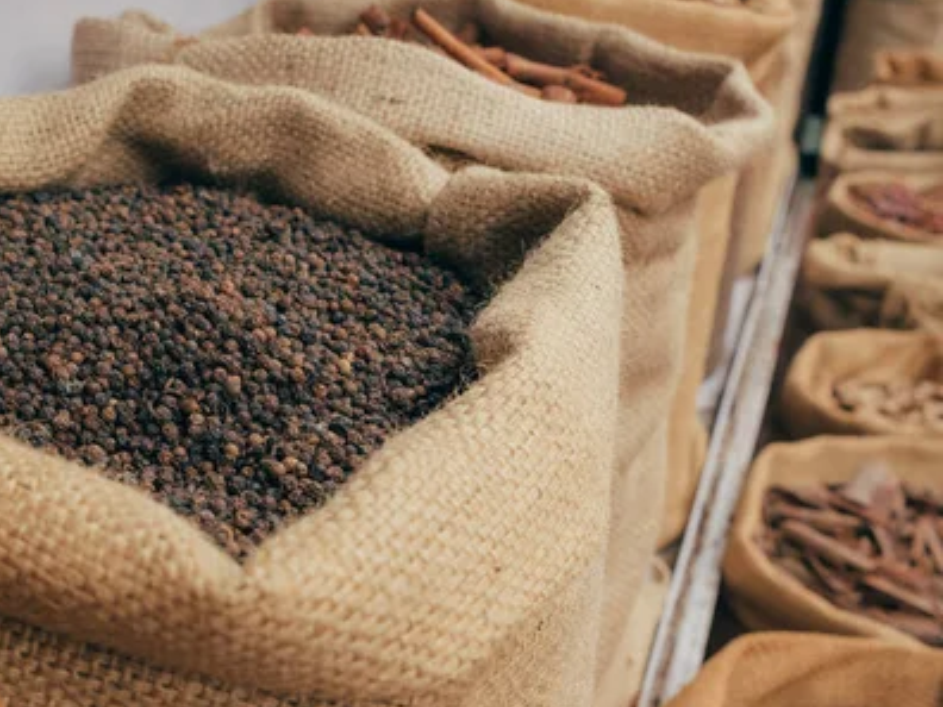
[request] In the actual world, the burlap sack near column 532, row 144 is how far from the dried spice in sack near column 151, row 336 in centimetres? A rough figure will do. Just the number.
[reply] 22
[request] What's the distance to the burlap sack near column 532, row 144 from the camera position in centimetres? A rough figure will do. Just the number.
[reply] 82
[request] The surface at column 84, row 505 — depth in centimetres? A rough figure will do. Just the number.
[reply] 56
[request] Say the depth of the dried spice in sack near column 151, row 336. I need it in centimetres. A rough figure will do. Just the number.
[reply] 69
[request] Work out how far the surface at column 284, row 115 is from the camera's viewpoint. I need it in centimetres. A rough figure will do. Just the number.
[reply] 80
